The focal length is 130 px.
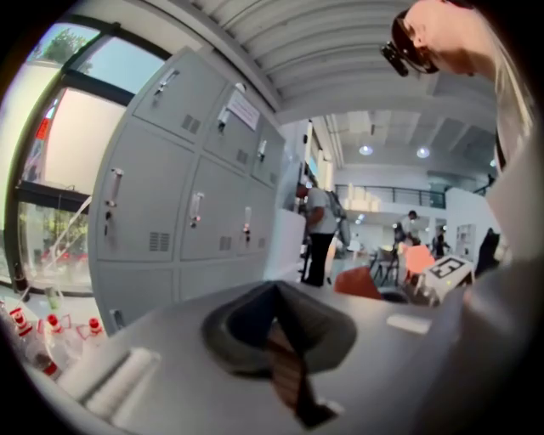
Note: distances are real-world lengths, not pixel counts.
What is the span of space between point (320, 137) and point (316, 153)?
67.0cm

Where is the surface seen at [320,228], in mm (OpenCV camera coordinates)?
(566, 129, 1469)

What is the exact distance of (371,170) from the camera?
17.068 ft

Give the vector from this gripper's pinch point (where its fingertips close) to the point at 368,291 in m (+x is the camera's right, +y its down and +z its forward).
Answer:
(0.102, 0.032, 0.006)

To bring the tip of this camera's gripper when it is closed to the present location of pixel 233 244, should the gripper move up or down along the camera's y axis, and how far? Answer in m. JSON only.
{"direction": "down", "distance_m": 0.081}

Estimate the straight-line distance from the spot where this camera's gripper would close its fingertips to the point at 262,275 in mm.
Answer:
851

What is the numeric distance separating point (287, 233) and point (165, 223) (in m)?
0.82

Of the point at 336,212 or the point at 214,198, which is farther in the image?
the point at 336,212

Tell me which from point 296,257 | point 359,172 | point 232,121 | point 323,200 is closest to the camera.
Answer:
point 232,121

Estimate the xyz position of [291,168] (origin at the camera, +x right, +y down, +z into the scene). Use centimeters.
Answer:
(18.7, -49.5, 122.2)

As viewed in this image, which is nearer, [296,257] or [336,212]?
[296,257]

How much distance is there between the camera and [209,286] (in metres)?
0.52

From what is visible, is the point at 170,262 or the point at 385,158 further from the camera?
the point at 385,158

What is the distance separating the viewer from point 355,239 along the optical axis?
17.550ft

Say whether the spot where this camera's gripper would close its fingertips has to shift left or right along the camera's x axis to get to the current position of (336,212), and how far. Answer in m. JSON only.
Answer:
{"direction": "right", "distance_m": 0.759}

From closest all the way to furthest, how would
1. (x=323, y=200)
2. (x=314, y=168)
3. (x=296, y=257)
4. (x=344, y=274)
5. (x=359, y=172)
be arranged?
(x=344, y=274) → (x=296, y=257) → (x=323, y=200) → (x=314, y=168) → (x=359, y=172)

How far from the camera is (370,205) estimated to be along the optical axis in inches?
202.55

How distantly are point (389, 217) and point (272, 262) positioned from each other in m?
6.54

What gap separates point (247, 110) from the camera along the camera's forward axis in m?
0.59

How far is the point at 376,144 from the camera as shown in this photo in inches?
168.33

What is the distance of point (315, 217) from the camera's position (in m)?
1.42

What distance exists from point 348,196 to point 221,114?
6.46 meters

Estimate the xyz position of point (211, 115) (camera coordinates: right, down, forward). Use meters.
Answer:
(-0.269, -0.449, 0.436)

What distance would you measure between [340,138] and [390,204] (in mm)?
3792

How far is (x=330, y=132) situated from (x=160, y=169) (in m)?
5.80

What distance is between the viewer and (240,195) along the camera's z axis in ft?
2.11

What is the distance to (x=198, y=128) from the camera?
408 mm
